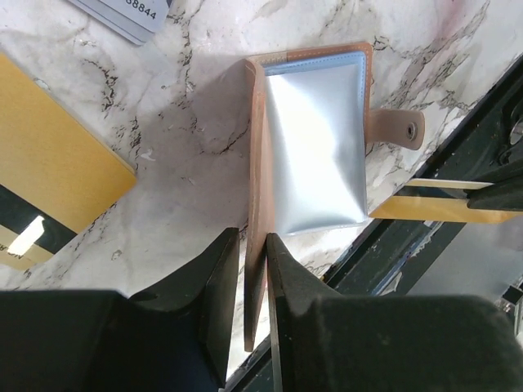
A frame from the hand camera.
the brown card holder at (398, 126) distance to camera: 17.1 cm
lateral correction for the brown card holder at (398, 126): right
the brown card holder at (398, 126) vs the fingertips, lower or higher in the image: higher
